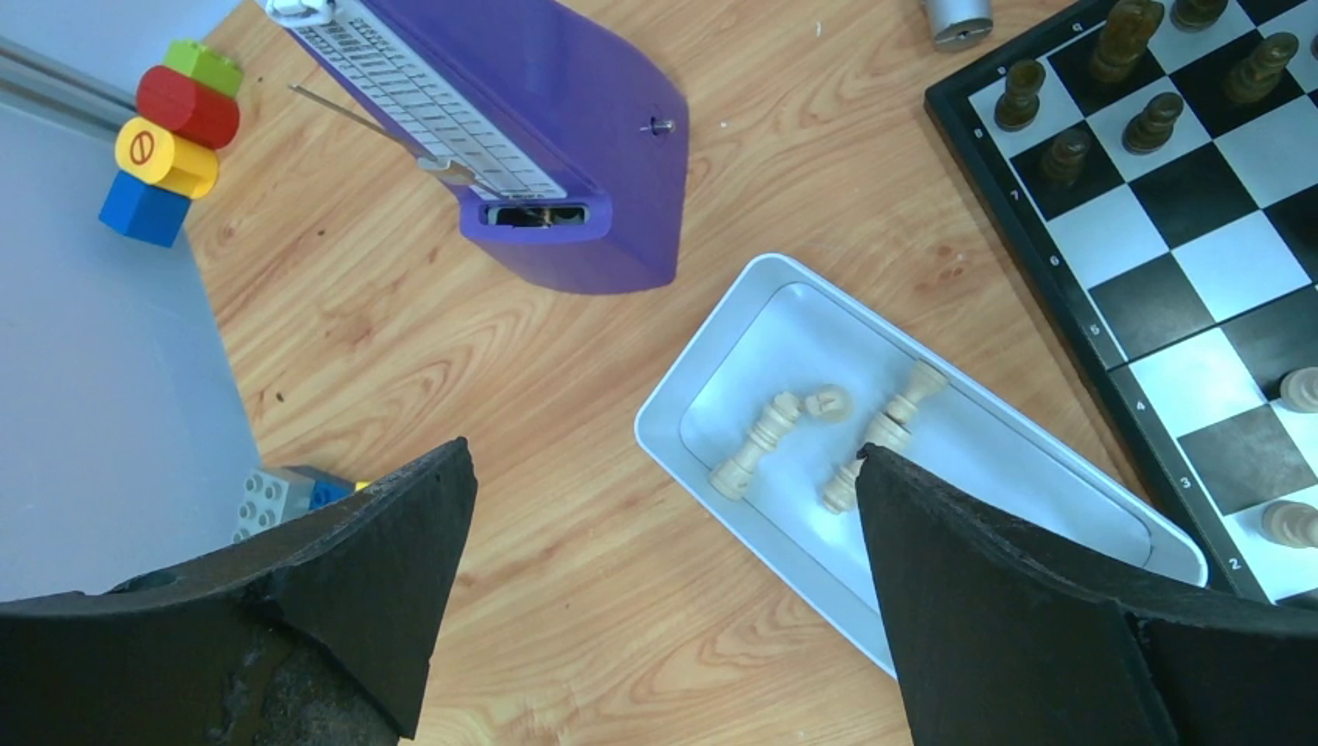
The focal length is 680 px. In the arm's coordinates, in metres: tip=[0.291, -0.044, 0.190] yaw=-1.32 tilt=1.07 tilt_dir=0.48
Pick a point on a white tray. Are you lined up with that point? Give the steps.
White tray: at (788, 338)
Where the gripper would land, going straight down: (810, 465)
Gap right in the image: about -0.009 m
Gap up in the image: about 0.059 m
Image right, in the arm's axes = (cos(yaw), sin(yaw)) = (cos(-1.32), sin(-1.32)) = (0.248, -0.969)
Image up, in the arm's axes = (-sin(yaw), cos(yaw)) = (0.969, 0.248)
Move = gap right * image right + gap up * image up = -0.009 * (0.248, -0.969) + 0.059 * (0.969, 0.248) = (0.055, 0.023) m
New position = tip + move = (0.291, -0.044) + (0.055, 0.023) = (0.346, -0.021) m
Length of the move = sqrt(0.055^2 + 0.023^2) = 0.060 m
Lined up (within 0.02 m)? 0.060 >= 0.02, so no
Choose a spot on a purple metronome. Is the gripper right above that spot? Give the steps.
Purple metronome: at (529, 108)
Where the gripper would land, going straight down: (810, 465)
Gap right in the image: about -0.073 m
Gap up in the image: about 0.124 m
Image right, in the arm's axes = (cos(yaw), sin(yaw)) = (cos(-1.32), sin(-1.32)) = (0.248, -0.969)
Image up, in the arm's axes = (-sin(yaw), cos(yaw)) = (0.969, 0.248)
Move = gap right * image right + gap up * image up = -0.073 * (0.248, -0.969) + 0.124 * (0.969, 0.248) = (0.102, 0.101) m
New position = tip + move = (0.291, -0.044) + (0.102, 0.101) = (0.393, 0.057) m
Length of the move = sqrt(0.102^2 + 0.101^2) = 0.144 m
Lined up (within 0.02 m)? 0.144 >= 0.02, so no
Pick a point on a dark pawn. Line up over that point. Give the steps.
Dark pawn: at (1146, 135)
Where the gripper would land, going straight down: (810, 465)
Gap right in the image: about 0.135 m
Gap up in the image: about 0.124 m
Image right, in the arm's axes = (cos(yaw), sin(yaw)) = (cos(-1.32), sin(-1.32)) = (0.248, -0.969)
Image up, in the arm's axes = (-sin(yaw), cos(yaw)) = (0.969, 0.248)
Move = gap right * image right + gap up * image up = 0.135 * (0.248, -0.969) + 0.124 * (0.969, 0.248) = (0.154, -0.100) m
New position = tip + move = (0.291, -0.044) + (0.154, -0.100) = (0.445, -0.144) m
Length of the move = sqrt(0.154^2 + (-0.100)^2) = 0.184 m
Lined up before the move (within 0.02 m)? 0.184 >= 0.02, so no
